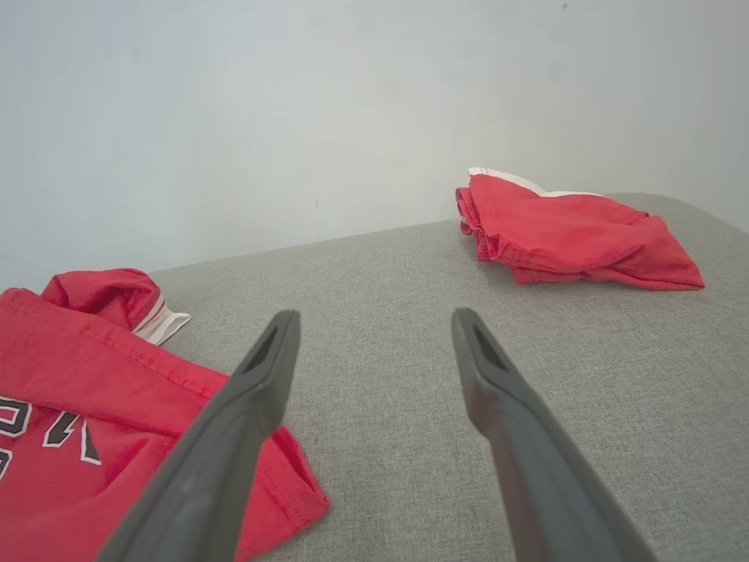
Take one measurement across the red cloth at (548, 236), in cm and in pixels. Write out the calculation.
Actual size ≈ 16.8 cm
Edge pixels: (463, 221), (694, 264)
Size in pixels = √((694 - 463)² + (264 - 221)²) = 235 px
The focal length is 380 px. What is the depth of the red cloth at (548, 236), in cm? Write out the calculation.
Distance = focal length × actual size / size in pixels = 380 × 16.8 / 235 = 27.2 cm
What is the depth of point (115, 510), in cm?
16.8
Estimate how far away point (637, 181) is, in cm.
56.4
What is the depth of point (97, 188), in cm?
55.8
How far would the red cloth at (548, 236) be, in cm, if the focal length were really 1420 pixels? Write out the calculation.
Distance = focal length × actual size / size in pixels = 1420 × 16.8 / 235 = 101.5 cm
